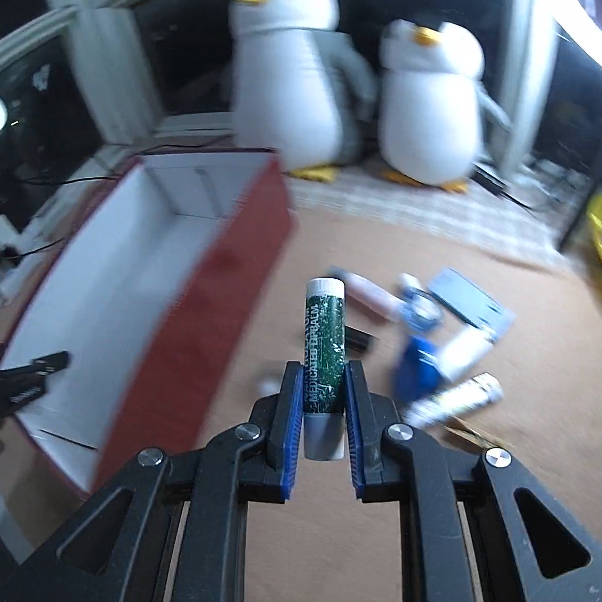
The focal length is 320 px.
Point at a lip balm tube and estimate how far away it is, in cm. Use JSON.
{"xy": [325, 344], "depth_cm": 11.7}
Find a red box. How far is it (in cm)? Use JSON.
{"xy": [198, 323], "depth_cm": 20.6}
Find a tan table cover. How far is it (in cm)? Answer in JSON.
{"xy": [555, 421], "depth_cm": 20.2}
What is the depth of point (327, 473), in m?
0.209
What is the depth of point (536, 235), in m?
0.316
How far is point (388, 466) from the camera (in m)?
0.070
